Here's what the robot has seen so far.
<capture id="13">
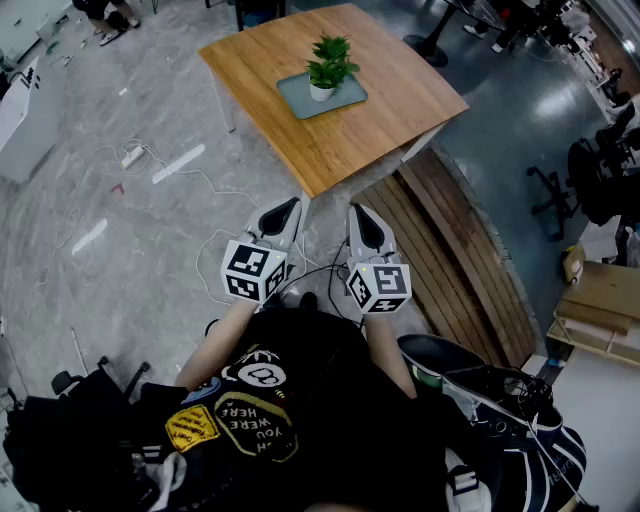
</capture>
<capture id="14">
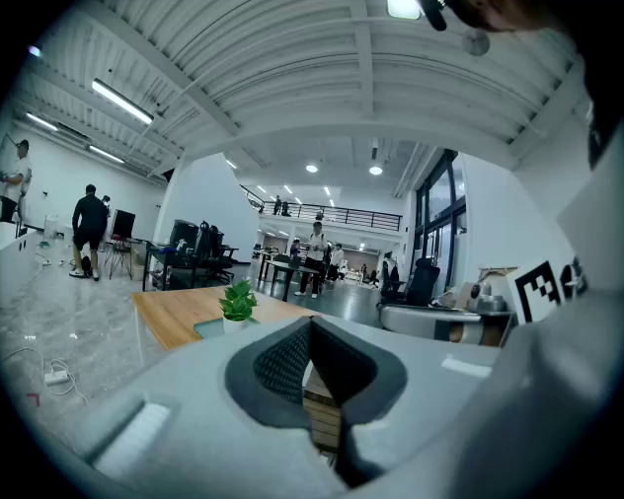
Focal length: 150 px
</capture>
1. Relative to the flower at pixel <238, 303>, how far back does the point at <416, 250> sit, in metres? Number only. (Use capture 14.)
4.41
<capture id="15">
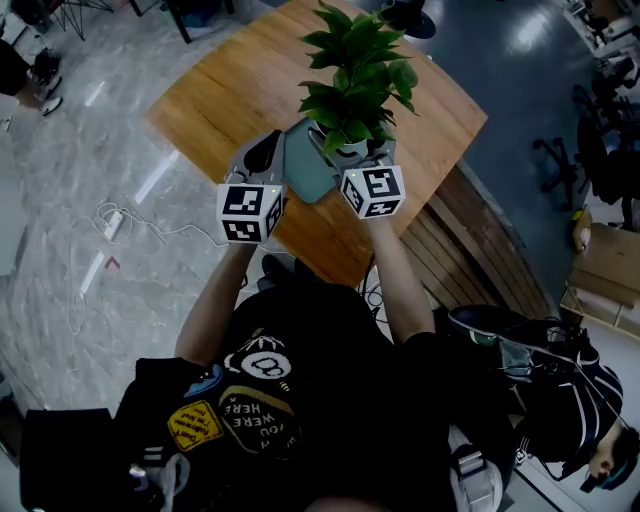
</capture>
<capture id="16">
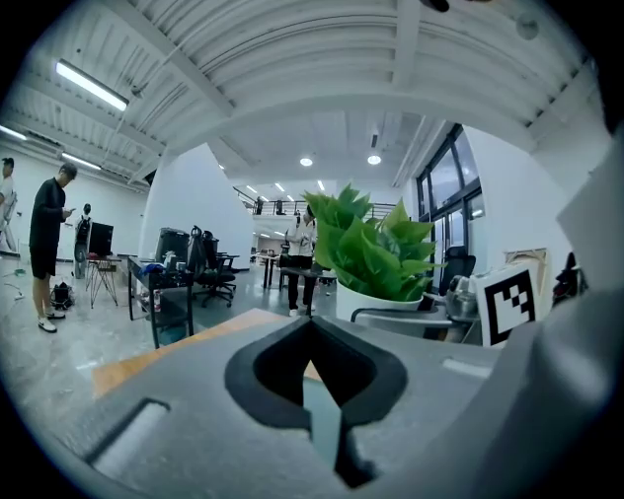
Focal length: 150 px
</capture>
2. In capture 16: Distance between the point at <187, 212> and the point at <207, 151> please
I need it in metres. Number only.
1.77
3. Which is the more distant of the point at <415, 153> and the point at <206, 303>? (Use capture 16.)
point at <415, 153>
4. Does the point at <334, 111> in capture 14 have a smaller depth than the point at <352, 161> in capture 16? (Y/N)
Y.
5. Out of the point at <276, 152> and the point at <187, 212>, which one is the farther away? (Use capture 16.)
point at <276, 152>
